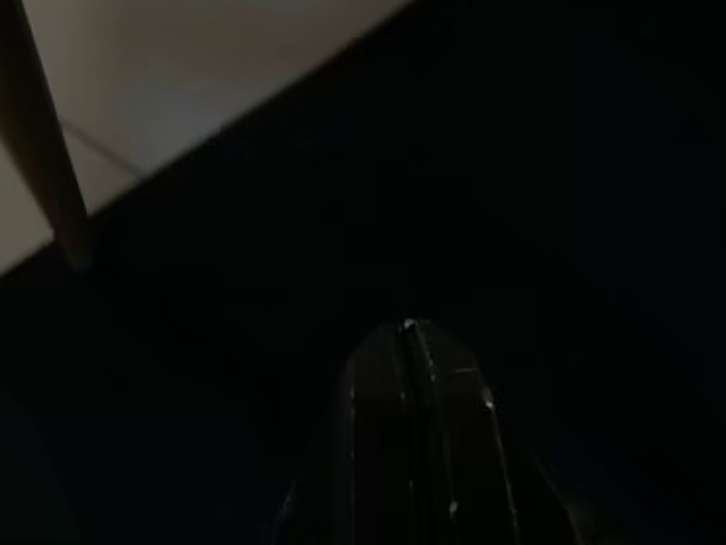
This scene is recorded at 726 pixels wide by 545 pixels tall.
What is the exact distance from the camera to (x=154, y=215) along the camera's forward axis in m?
0.749

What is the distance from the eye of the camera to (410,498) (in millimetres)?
75

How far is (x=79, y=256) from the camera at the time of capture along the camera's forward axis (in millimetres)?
699

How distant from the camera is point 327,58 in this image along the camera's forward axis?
0.781 meters

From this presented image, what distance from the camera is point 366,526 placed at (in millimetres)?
73

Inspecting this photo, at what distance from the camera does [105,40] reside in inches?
31.47

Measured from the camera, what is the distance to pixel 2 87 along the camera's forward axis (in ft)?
1.392

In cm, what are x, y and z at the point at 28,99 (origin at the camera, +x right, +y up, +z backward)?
(-18.7, 9.7, -44.7)

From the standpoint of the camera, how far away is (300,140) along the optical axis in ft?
2.525

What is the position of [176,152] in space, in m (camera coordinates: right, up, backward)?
(-0.177, 0.114, -0.765)

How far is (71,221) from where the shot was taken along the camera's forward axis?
0.629 m

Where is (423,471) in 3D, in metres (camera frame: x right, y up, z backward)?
(0.006, -0.019, -0.077)
